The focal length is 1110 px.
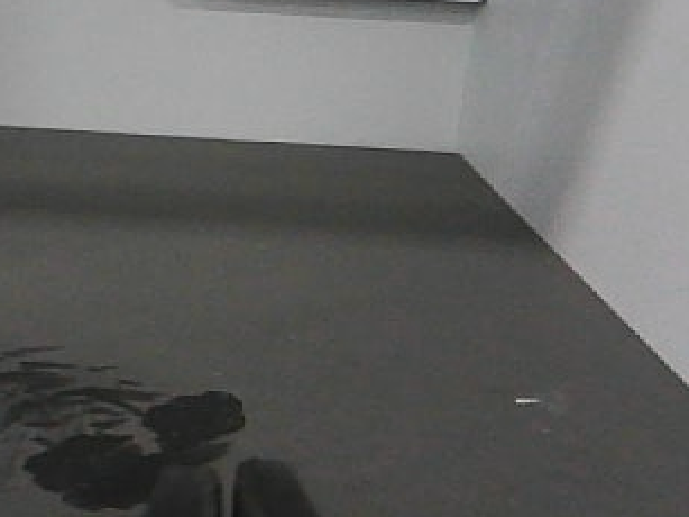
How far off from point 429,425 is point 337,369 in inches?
2.43

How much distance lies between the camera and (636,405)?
48.7 cm

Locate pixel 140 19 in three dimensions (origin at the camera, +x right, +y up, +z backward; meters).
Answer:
(-0.176, 0.207, -0.951)

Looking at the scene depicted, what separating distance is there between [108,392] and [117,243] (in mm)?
214

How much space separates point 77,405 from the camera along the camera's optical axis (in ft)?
1.42

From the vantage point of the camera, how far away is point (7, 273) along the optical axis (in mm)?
580

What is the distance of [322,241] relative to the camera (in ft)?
2.26

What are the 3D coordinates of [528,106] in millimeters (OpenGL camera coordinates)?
(126, 105, -794)

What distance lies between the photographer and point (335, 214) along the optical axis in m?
0.76

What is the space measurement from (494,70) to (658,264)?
14.29 inches

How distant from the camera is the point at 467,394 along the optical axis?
1.577 feet

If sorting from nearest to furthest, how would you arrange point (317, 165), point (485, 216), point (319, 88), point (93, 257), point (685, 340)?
1. point (685, 340)
2. point (93, 257)
3. point (485, 216)
4. point (317, 165)
5. point (319, 88)

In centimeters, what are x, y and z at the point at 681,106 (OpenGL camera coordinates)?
(15.8, 7.2, -55.2)

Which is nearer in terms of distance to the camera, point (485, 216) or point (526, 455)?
point (526, 455)

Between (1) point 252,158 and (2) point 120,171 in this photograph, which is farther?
(1) point 252,158

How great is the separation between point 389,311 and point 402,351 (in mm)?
56

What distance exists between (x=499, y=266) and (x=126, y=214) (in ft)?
0.78

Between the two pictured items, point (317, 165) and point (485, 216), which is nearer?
point (485, 216)

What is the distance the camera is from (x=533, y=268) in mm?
668

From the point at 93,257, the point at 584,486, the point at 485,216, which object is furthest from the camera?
the point at 485,216

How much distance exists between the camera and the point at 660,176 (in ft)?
1.87

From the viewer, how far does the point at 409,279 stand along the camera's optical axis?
0.63m

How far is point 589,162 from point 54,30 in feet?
1.64
